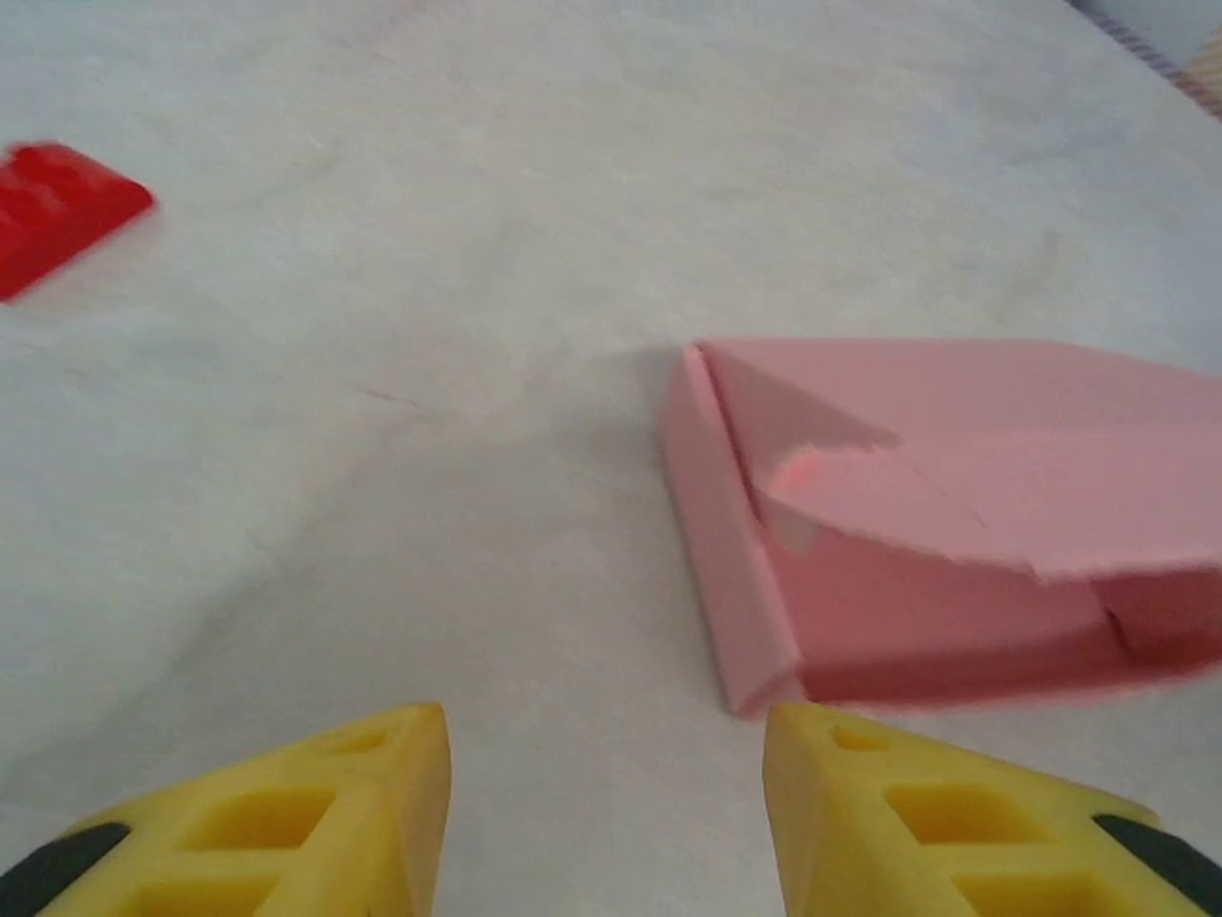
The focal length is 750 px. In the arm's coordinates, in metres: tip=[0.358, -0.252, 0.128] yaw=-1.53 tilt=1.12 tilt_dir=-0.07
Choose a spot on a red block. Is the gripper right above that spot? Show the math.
Red block: at (65, 201)
Going straight down, the gripper lands at: (503, 878)
Gap right in the picture: about -0.161 m
Gap up in the picture: about 0.190 m
Picture right, in the arm's axes = (cos(yaw), sin(yaw)) = (cos(-1.53), sin(-1.53)) = (0.041, -0.999)
Picture up, in the arm's axes = (-sin(yaw), cos(yaw)) = (0.999, 0.041)
Move = gap right * picture right + gap up * picture up = -0.161 * (0.041, -0.999) + 0.190 * (0.999, 0.041) = (0.183, 0.169) m
Target = tip + move = (0.358, -0.252) + (0.183, 0.169) = (0.541, -0.083) m
Distance to move = sqrt(0.183^2 + 0.169^2) = 0.249 m
Lined up (within 0.02 m)? 0.249 >= 0.02, so no
